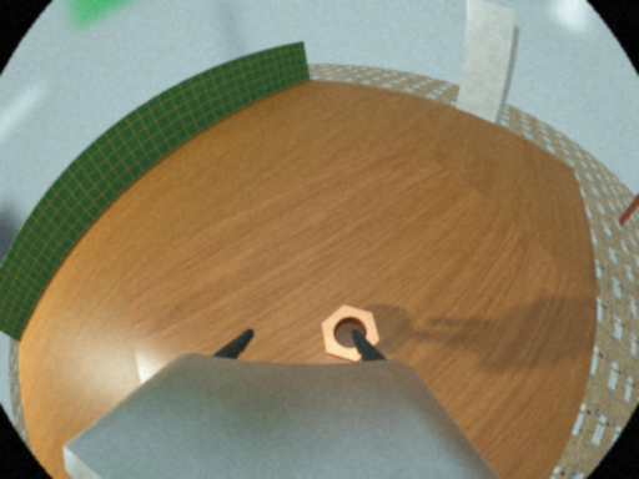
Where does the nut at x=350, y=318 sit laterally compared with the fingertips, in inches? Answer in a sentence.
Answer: Compared with the fingertips, the nut at x=350, y=318 sits off to the side by 1.4 inches to the right.
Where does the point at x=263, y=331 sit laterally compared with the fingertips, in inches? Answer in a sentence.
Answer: Compared with the fingertips, the point at x=263, y=331 sits off to the side by 1.5 inches to the left.
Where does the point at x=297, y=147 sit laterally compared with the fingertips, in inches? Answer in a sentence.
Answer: Compared with the fingertips, the point at x=297, y=147 sits off to the side by 0.9 inches to the left.
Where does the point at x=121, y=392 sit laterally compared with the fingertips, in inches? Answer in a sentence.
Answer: Compared with the fingertips, the point at x=121, y=392 sits off to the side by 8.5 inches to the left.
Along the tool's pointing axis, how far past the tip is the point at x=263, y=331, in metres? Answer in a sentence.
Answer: Measured along the approach axis, the fingertips are short of the point at x=263, y=331 by 0.047 metres.
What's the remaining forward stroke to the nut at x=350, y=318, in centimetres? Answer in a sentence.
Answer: For the fingertips to be even with the nut at x=350, y=318, the arm must advance 3.1 centimetres.
